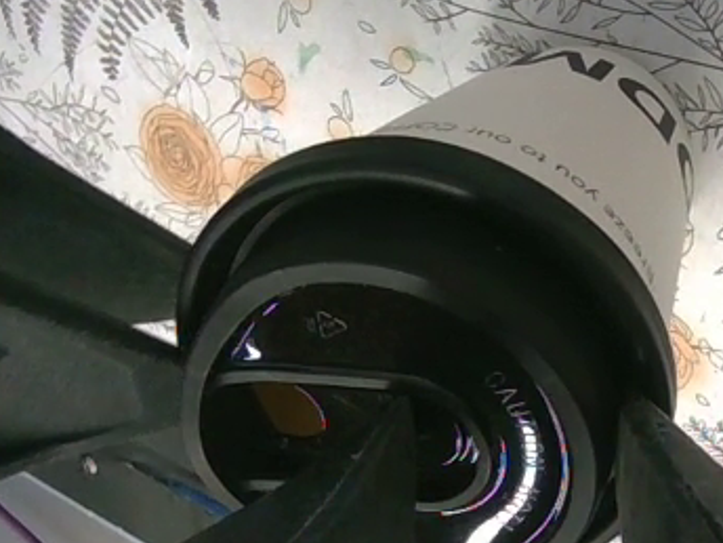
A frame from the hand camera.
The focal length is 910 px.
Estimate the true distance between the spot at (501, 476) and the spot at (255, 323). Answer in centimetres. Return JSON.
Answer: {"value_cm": 4.6}
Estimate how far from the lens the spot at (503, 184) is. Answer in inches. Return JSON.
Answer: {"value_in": 5.3}
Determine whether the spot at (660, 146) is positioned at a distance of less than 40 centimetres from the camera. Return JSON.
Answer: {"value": true}
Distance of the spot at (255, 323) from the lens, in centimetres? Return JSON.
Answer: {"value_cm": 14.9}
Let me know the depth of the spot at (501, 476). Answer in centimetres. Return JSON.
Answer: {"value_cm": 14.0}
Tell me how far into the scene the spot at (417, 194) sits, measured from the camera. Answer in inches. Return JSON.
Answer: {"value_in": 5.4}
